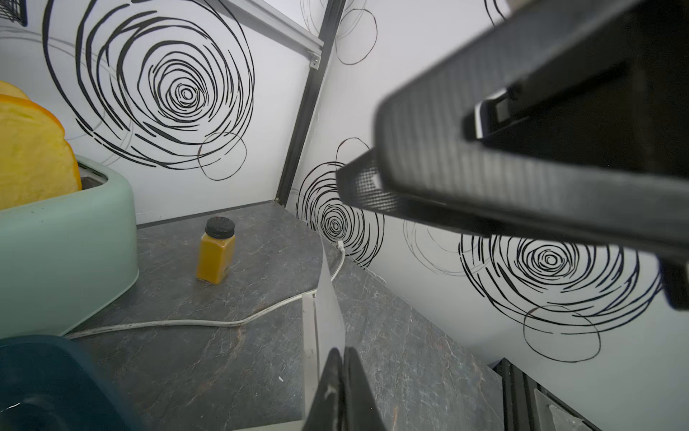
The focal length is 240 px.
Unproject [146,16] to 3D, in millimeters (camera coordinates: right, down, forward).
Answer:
(-299, -289, 368)

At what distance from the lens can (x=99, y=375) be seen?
21.4cm

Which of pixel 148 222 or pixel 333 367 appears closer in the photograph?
pixel 333 367

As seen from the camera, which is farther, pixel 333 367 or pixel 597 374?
pixel 597 374

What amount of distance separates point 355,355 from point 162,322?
365 millimetres

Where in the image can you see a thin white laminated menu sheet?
(330, 299)

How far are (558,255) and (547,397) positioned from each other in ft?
0.923

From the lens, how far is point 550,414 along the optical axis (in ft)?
1.501

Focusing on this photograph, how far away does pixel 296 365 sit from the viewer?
0.364m

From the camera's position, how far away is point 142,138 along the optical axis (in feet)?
1.436

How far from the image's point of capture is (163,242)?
45.6 centimetres

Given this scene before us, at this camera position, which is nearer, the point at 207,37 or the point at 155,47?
the point at 155,47

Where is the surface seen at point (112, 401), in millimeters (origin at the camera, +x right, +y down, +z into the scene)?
(-196, 146, 204)

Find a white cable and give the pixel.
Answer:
(186, 323)

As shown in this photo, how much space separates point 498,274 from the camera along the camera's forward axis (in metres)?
0.525

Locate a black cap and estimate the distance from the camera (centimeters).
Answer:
(220, 228), 38.5 centimeters

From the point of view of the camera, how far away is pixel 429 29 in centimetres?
50.3

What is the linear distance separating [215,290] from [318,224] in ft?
1.288

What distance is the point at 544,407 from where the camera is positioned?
468 mm

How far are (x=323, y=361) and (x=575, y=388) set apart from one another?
26.13 inches
